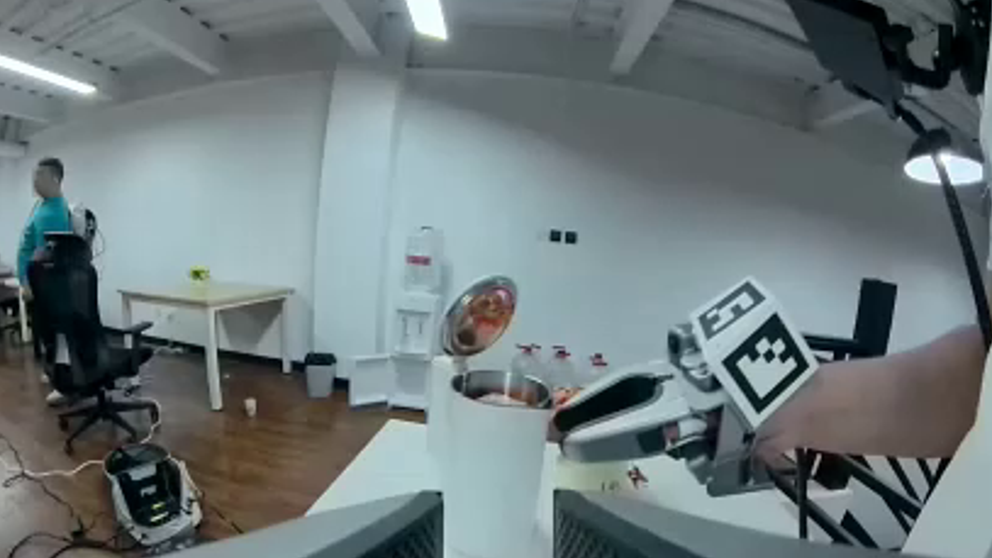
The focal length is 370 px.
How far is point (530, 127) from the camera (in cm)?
269.5
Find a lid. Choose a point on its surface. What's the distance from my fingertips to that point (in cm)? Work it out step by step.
Where the fingertips would meet: pixel (528, 481), depth ≈ 11.0 cm
Lid: pixel (478, 320), depth ≈ 47.9 cm
Ahead = object depth − fingertip depth = 47.9 − 11.0 = 36.9 cm
Right of the fingertips ≈ -3.9 cm
Down from the fingertips ≈ -4.3 cm
Straight-line distance = √(ahead² + right² + down²) = √(36.9² + (-3.9)² + (-4.3)²) = 37.4 cm
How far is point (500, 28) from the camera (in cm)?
256.1
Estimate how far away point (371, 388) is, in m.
2.563
